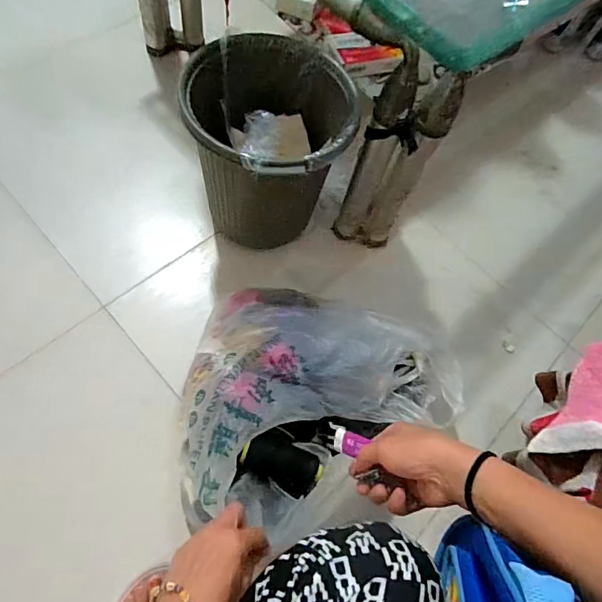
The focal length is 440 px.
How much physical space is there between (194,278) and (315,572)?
56.5cm

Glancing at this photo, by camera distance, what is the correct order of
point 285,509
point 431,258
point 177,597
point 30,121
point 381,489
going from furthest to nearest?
point 431,258, point 30,121, point 285,509, point 381,489, point 177,597

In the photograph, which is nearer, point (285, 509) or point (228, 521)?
point (228, 521)

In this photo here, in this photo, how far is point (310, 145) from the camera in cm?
72.5

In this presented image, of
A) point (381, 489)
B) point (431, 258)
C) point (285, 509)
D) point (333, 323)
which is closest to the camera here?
point (381, 489)

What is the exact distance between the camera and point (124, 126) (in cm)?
78.8

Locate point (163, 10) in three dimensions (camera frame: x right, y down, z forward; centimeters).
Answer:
(-30.1, -63.5, 95.4)

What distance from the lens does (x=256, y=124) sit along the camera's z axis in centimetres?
68.3

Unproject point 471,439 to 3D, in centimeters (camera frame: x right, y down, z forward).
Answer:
(27.4, 22.3, 70.3)

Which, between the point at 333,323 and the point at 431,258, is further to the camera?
the point at 431,258

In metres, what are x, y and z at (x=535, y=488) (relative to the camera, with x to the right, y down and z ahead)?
(0.161, 0.129, 0.300)

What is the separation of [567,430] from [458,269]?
40.5 centimetres

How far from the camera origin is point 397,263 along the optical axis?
833 mm

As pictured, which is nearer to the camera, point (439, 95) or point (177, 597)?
point (177, 597)

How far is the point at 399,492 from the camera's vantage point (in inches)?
15.11

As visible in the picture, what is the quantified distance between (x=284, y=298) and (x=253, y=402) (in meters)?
0.200

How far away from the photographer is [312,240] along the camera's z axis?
32.15 inches

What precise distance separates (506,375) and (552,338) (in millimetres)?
135

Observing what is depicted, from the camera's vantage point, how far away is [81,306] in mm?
722

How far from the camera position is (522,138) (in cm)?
109.1

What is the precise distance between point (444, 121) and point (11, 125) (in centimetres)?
65.2

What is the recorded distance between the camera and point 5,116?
67.3 centimetres

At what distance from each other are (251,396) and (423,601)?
0.271 m
